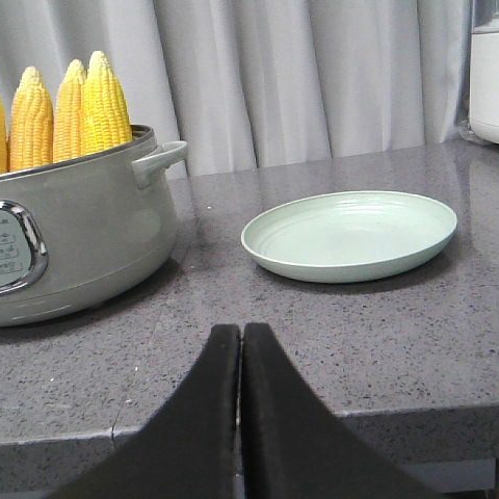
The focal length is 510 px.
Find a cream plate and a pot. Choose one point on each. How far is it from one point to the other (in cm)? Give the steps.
Cream plate: at (359, 236), depth ≈ 51.3 cm
Pot: at (35, 244), depth ≈ 39.5 cm
Gap across the image ≈ 27.4 cm
Depth gap = 51.3 - 39.5 = 11.8 cm
Straight-line distance = √(gap across the image² + depth gap²) = √(27.4² + 11.8²) = 29.8 cm
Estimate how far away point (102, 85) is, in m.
0.519
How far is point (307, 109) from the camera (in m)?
0.855
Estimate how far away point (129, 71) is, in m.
0.845
